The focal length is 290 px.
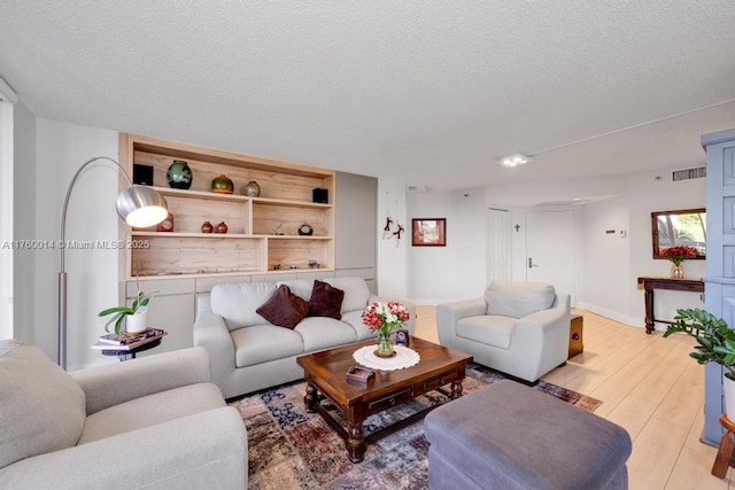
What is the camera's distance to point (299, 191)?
4.18 m

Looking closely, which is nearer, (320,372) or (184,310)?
(320,372)

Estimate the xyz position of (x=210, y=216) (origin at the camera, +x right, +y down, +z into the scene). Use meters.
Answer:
(-1.90, -0.35, 3.56)

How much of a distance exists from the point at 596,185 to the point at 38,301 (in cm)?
691

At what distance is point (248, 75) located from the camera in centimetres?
182

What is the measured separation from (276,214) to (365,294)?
5.32 ft

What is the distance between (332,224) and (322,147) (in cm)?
123

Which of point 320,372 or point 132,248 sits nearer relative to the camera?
point 320,372

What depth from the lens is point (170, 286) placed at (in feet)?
9.91

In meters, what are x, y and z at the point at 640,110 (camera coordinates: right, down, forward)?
(2.14, -1.05, 2.30)

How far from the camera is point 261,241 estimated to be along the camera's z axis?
147 inches

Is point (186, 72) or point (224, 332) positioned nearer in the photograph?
point (186, 72)

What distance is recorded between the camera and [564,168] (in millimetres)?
4039

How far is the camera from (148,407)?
1394mm

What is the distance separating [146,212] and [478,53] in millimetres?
2283

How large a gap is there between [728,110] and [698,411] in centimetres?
232

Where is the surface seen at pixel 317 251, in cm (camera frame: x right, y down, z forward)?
(-73, 10, 429)

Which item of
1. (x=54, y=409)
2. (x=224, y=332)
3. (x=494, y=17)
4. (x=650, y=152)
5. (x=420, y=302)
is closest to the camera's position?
(x=54, y=409)

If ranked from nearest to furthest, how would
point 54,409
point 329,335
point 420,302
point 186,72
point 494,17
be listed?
point 54,409
point 494,17
point 186,72
point 329,335
point 420,302

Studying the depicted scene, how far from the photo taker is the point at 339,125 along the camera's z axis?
2588mm

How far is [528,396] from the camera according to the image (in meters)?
1.50

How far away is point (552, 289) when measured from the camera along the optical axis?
9.99 feet

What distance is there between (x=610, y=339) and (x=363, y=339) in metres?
3.32
